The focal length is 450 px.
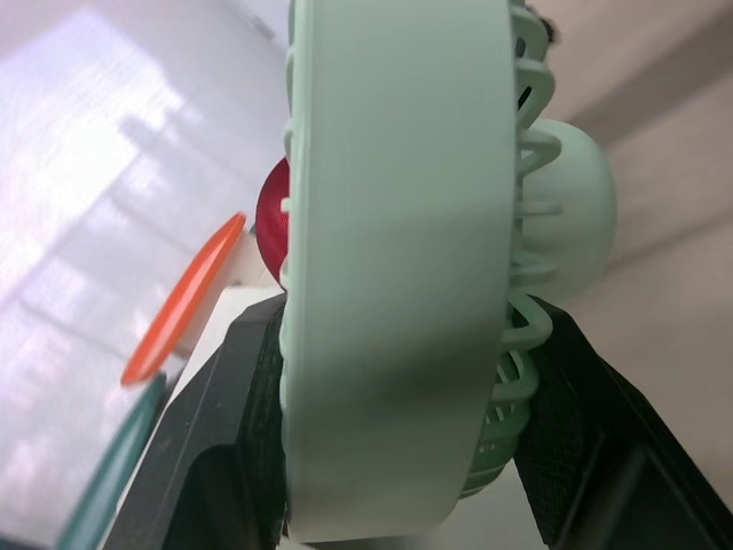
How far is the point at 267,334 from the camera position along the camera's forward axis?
0.071 metres

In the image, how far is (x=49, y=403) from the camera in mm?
666

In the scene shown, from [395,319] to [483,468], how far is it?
32 mm

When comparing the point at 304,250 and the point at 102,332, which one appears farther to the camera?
the point at 102,332

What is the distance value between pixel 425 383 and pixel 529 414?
0.89 inches

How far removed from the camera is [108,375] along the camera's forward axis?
2.380ft

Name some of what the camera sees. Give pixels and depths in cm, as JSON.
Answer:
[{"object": "fan", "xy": [396, 264], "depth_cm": 5.7}]

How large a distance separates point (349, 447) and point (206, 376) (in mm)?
23

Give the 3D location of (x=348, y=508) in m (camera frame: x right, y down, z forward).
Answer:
(-0.003, 0.036, 0.068)

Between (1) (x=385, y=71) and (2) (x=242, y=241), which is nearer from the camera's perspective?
(1) (x=385, y=71)

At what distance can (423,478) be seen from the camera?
0.221 feet

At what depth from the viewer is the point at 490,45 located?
6.1cm

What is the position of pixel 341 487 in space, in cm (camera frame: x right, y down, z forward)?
(-0.4, 3.1, 6.6)

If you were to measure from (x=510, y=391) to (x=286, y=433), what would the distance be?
0.033 metres

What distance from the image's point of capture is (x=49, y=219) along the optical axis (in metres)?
0.765

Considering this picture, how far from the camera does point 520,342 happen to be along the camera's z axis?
65 mm

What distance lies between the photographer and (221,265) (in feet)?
1.803

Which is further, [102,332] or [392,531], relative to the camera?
[102,332]
